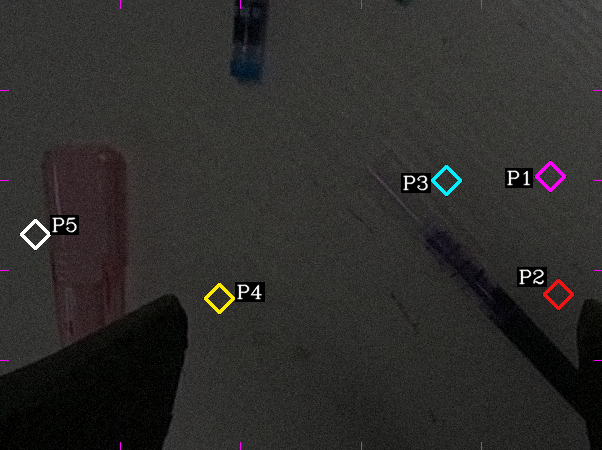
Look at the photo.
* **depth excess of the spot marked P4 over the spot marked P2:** 4.2 cm
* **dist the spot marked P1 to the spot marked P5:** 18.9 cm
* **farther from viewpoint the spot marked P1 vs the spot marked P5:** The spot marked P5
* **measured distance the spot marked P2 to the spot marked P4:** 11.7 cm
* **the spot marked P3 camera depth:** 24.0 cm
